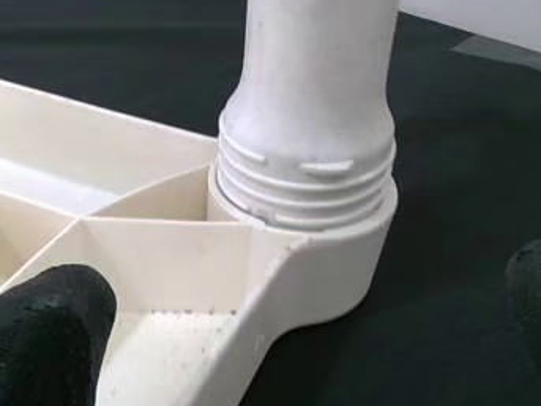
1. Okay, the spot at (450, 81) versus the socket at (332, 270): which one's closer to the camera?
the socket at (332, 270)
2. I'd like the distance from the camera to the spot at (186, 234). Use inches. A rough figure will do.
approximately 8 in
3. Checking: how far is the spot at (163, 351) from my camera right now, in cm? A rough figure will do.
approximately 21 cm
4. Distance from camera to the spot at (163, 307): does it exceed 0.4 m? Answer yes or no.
no
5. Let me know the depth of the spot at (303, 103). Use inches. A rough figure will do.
approximately 8 in
